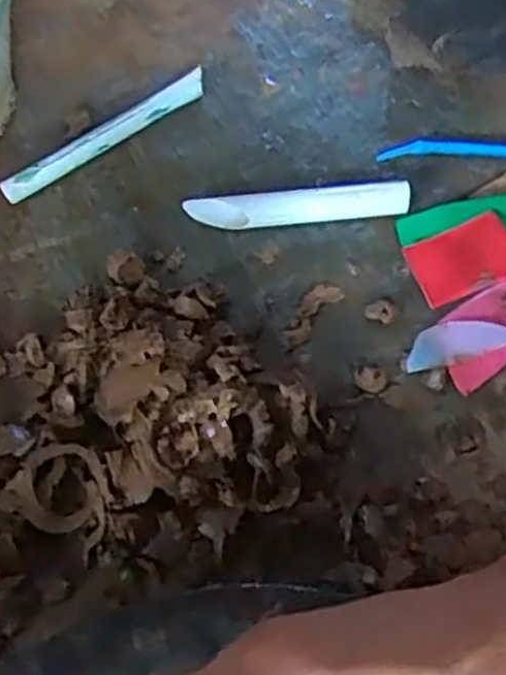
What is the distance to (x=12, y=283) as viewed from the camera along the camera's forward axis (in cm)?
52.7

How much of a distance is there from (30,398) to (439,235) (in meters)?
0.279

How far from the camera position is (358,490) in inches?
17.87

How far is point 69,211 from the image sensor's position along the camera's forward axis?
55.6 cm

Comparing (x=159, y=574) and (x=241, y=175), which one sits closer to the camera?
(x=159, y=574)

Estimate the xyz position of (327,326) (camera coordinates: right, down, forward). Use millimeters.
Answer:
(47, -7, 508)

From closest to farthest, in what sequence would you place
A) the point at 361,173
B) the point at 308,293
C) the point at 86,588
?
the point at 86,588 < the point at 308,293 < the point at 361,173

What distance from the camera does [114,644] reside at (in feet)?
1.071

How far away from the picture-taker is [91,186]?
1.838 feet

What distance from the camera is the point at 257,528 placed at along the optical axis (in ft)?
1.472

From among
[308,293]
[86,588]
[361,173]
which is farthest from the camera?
[361,173]

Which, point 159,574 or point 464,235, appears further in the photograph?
point 464,235

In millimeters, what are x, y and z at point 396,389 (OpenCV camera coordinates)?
(86, 31, 484)

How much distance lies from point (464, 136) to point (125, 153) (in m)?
0.248

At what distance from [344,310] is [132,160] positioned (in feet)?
0.625

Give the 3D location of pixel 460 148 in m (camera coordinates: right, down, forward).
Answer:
(0.149, -0.137, 0.579)

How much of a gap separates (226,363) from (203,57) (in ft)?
0.962

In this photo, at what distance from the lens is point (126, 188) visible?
0.563 meters

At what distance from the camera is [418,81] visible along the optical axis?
62.3 centimetres

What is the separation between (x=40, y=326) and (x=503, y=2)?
41.7 centimetres

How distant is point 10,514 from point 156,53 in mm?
381

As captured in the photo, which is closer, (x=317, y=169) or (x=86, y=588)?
(x=86, y=588)

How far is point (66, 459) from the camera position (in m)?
0.441
